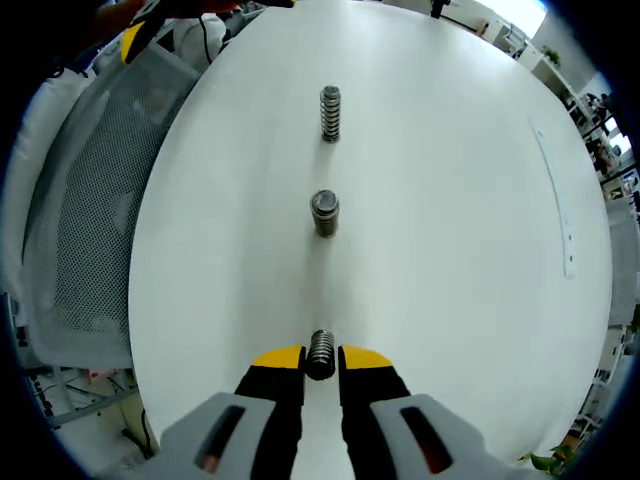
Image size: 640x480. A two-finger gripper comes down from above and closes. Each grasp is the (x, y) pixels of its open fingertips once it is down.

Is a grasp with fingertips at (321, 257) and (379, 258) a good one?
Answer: No

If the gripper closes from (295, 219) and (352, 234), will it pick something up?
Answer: Yes

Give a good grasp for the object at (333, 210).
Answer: [[296, 221], [353, 218]]

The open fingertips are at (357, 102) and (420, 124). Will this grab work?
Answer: No

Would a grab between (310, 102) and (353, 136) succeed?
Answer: Yes

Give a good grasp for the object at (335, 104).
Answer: [[307, 117], [353, 118]]

